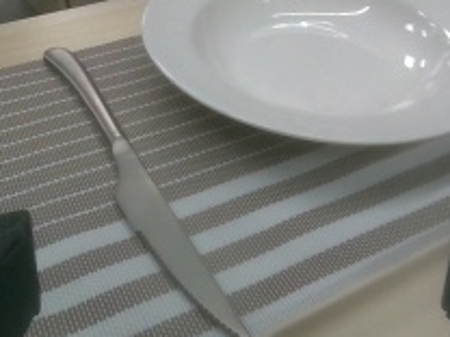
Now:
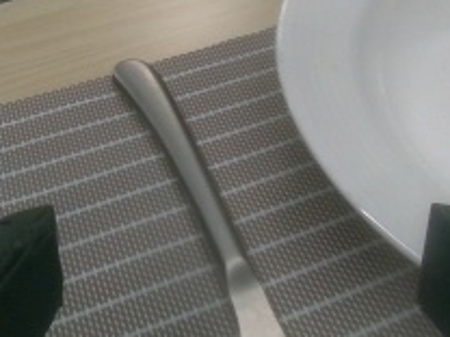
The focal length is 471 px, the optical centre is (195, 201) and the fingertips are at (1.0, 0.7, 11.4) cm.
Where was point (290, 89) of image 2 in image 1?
[153, 53]
